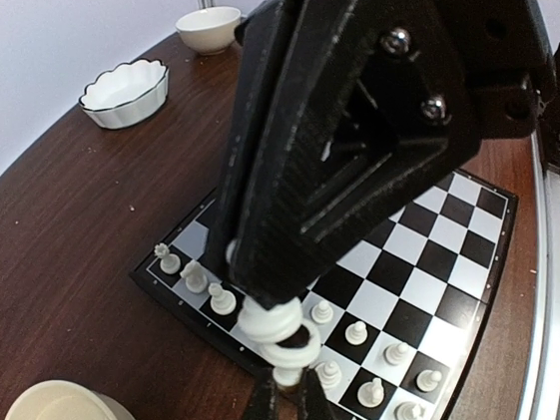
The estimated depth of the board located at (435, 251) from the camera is 26.7cm.
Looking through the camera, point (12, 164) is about 41.8cm away.
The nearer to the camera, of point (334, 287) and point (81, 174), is point (334, 287).
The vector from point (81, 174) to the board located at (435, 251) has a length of 41.7cm.
